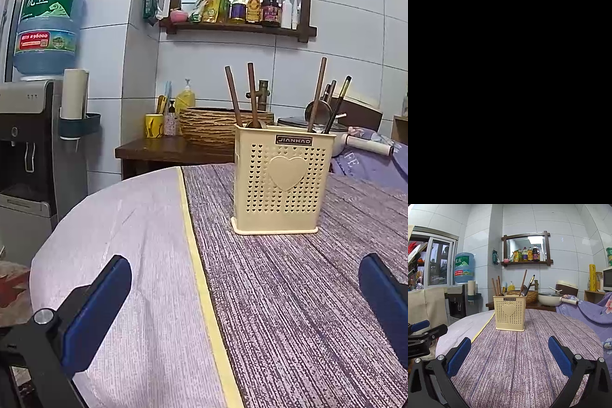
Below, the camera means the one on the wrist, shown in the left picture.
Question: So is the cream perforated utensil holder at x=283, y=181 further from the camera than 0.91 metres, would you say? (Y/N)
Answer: N

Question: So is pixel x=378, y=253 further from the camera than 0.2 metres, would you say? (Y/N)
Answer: Y

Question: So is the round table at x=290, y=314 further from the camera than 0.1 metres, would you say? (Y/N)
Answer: Y

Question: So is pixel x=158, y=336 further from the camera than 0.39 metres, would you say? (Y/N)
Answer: N

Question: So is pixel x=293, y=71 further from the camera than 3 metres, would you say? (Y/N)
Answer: N

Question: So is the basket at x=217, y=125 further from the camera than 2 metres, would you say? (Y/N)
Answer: N

